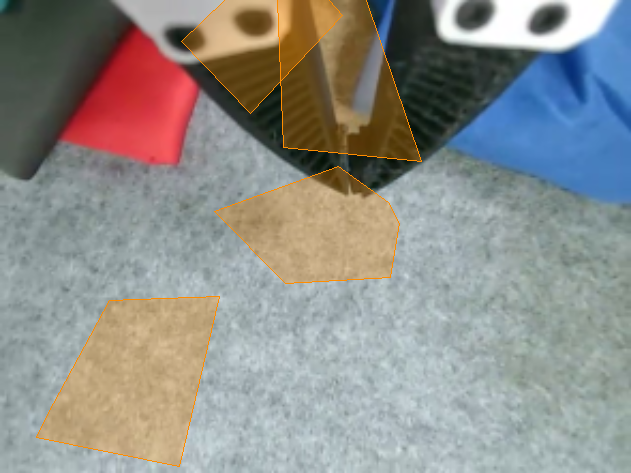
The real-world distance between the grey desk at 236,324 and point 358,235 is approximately 5.4 cm.
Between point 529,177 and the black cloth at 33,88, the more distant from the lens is point 529,177.
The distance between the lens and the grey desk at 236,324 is 15.9 cm.
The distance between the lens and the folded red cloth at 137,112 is 15.0 cm.
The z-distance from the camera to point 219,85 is 9.1 cm.
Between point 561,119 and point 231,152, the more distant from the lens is point 231,152.
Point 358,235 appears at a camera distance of 16.1 cm.
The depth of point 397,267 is 16.1 cm.
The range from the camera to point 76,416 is 15.6 cm.
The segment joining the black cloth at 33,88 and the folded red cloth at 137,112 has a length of 3.0 cm.
